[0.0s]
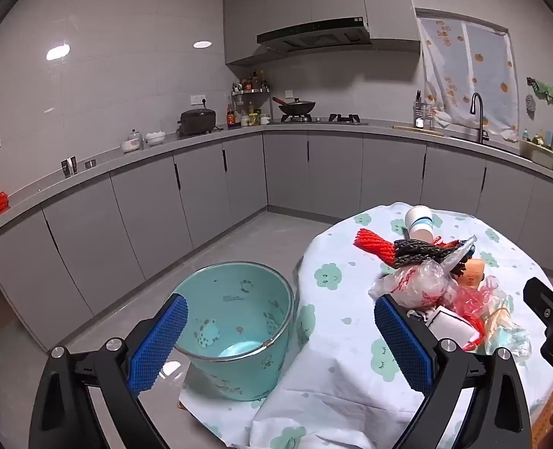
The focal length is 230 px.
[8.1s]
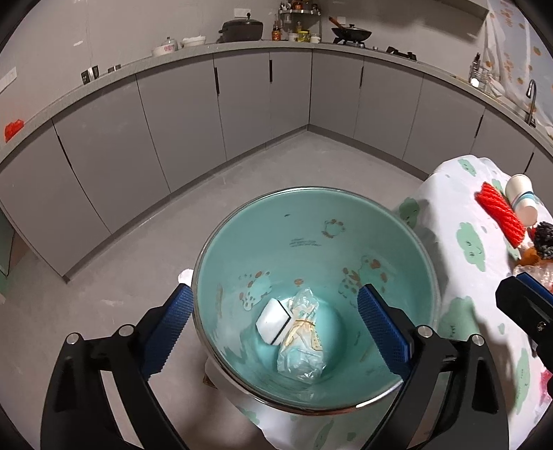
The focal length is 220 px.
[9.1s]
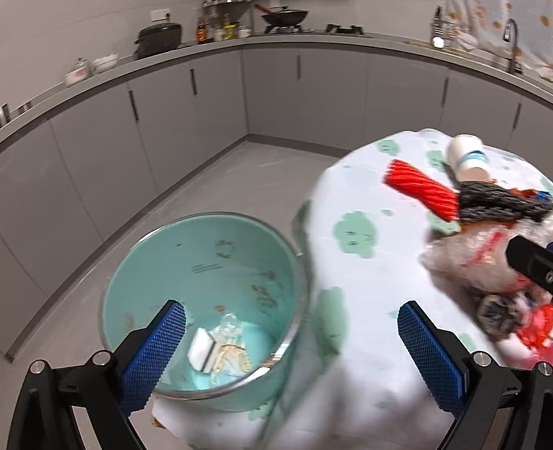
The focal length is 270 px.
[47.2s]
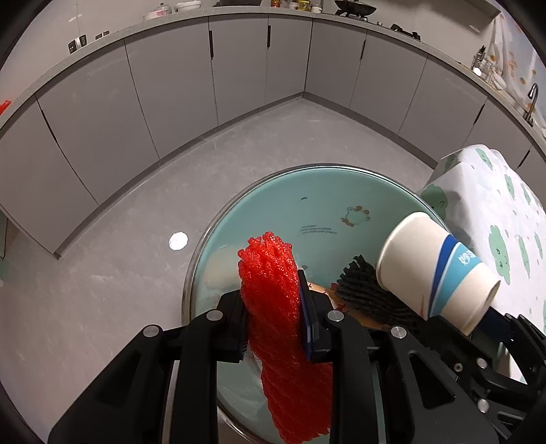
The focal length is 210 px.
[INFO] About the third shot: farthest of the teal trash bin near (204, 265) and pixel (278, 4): Pixel (278, 4).
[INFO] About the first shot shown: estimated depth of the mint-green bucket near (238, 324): 492 mm.
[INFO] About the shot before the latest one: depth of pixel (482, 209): 189 mm.
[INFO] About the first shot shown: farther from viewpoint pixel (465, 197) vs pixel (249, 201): Pixel (249, 201).
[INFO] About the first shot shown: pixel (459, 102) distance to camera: 1270 mm.
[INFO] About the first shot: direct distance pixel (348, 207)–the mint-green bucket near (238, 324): 1362 mm.
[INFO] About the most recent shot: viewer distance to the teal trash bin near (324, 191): 193 mm.
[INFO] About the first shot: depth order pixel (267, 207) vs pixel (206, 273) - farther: Pixel (267, 207).
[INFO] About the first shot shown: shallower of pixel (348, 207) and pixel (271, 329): Pixel (271, 329).
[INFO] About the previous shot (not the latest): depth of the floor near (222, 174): 1579 mm.
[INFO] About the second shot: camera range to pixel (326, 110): 1485 mm.
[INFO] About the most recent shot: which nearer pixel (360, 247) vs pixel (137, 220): Pixel (360, 247).
